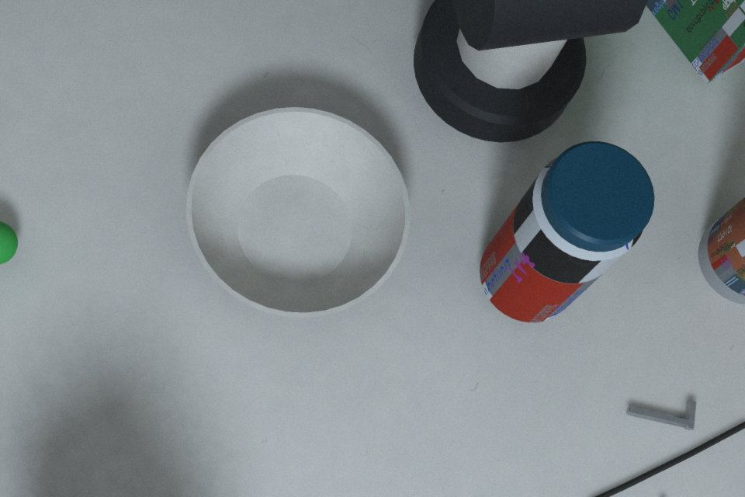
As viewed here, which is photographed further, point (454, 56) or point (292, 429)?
point (454, 56)

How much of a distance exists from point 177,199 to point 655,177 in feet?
1.022

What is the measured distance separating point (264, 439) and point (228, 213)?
0.454 ft

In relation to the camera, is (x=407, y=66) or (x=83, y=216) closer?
(x=83, y=216)

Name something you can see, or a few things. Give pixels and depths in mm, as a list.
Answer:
- bowl (298, 212): 732 mm
- jar (566, 231): 599 mm

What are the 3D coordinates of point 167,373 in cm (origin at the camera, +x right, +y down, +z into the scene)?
(-12.0, 7.3, 69.2)

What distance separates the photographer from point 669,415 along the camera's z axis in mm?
724

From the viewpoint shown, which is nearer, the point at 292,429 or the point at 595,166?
the point at 595,166

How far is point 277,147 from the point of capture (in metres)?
0.731

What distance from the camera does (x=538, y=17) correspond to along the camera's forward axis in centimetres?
64.3

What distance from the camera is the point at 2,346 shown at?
0.684 metres

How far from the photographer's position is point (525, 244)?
642 millimetres

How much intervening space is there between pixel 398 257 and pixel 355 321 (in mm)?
52

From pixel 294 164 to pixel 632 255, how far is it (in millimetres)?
224

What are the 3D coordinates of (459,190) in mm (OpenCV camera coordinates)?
(56, -37, 757)

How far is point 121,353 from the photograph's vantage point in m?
0.692

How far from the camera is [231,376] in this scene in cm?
69.7

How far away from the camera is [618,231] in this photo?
59.9 centimetres
